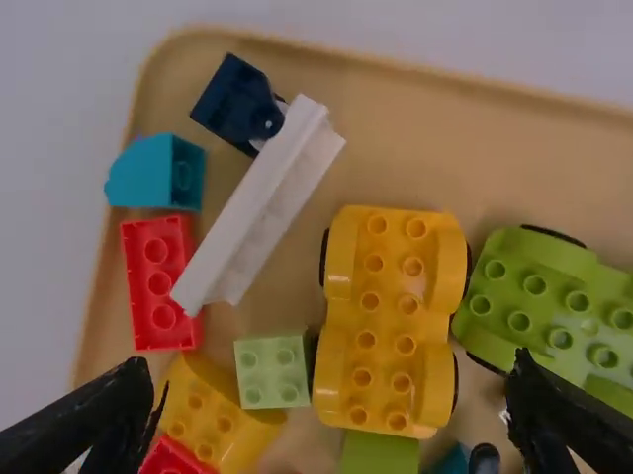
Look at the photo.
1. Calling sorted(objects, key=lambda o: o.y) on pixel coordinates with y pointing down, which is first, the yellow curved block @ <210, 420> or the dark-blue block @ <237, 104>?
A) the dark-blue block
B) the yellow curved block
A)
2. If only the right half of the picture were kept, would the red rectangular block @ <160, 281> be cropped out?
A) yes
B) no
A)
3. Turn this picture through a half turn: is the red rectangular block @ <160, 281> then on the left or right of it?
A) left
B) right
B)
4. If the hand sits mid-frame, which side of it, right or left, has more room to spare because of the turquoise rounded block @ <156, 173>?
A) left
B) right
B)
